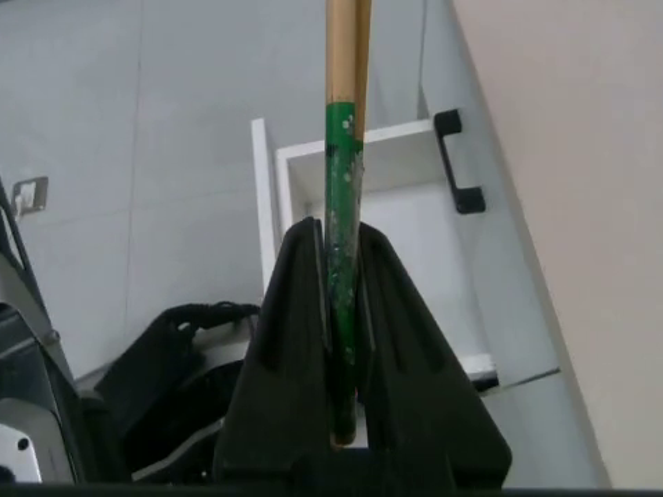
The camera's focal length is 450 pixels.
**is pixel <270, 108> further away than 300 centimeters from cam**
no

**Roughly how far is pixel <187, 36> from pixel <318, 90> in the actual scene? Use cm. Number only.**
53.6

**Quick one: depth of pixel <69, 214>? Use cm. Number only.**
129.9

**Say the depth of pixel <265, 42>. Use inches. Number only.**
54.0

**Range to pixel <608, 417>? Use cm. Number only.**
22.9

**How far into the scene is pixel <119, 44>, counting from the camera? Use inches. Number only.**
59.5

